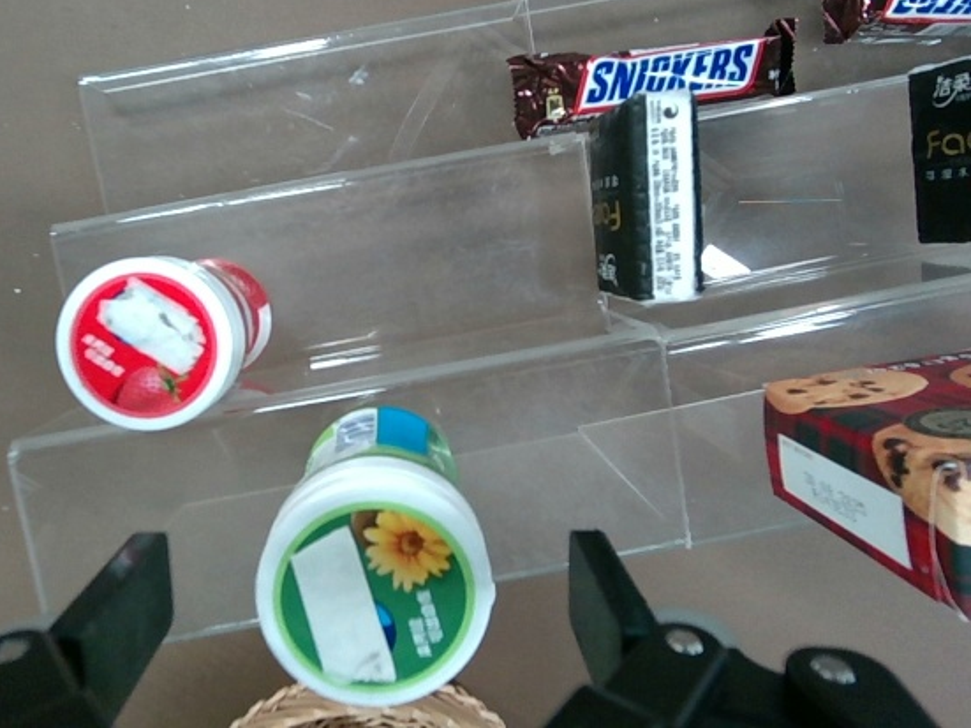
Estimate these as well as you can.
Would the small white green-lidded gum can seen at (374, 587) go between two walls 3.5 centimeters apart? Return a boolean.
False
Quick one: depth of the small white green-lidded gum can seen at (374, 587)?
Close to 15.1 centimeters.
